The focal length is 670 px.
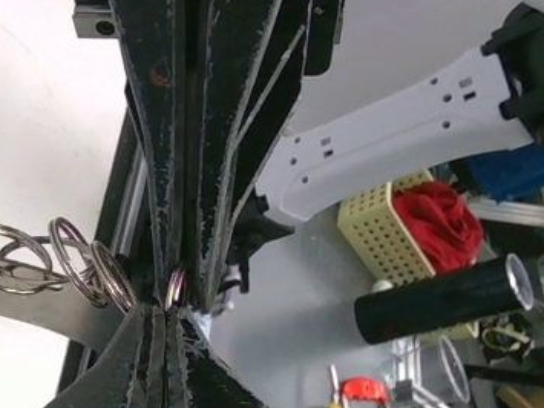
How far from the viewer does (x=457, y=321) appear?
887mm

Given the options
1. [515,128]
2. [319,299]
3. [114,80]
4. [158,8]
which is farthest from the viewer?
[319,299]

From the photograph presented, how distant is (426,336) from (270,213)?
598mm

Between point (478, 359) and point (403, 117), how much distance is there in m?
3.302

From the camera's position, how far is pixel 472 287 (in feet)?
2.857

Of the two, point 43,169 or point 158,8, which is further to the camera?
point 43,169

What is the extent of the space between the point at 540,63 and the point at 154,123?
37.2cm

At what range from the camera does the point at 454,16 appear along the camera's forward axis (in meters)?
0.812

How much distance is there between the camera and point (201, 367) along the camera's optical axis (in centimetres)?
10.2

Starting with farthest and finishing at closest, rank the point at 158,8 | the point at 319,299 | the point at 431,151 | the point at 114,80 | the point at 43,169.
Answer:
1. the point at 319,299
2. the point at 114,80
3. the point at 43,169
4. the point at 431,151
5. the point at 158,8

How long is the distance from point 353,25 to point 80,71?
1.117 feet

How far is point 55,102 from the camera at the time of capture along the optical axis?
1.951 ft

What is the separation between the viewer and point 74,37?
2.112 ft

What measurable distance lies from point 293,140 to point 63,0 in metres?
0.287

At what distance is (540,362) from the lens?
369.3 centimetres

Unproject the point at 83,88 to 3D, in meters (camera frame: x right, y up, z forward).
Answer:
(-0.182, 0.112, 0.631)

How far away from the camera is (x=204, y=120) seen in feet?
0.490

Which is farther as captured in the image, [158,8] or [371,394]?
[371,394]

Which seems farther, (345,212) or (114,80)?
(345,212)

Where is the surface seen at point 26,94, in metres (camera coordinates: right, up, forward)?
(-0.216, 0.097, 0.566)

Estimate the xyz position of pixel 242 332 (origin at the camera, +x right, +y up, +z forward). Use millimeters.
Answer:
(-32, -136, 708)

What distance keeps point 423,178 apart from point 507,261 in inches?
11.09

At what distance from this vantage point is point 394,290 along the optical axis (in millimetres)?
918
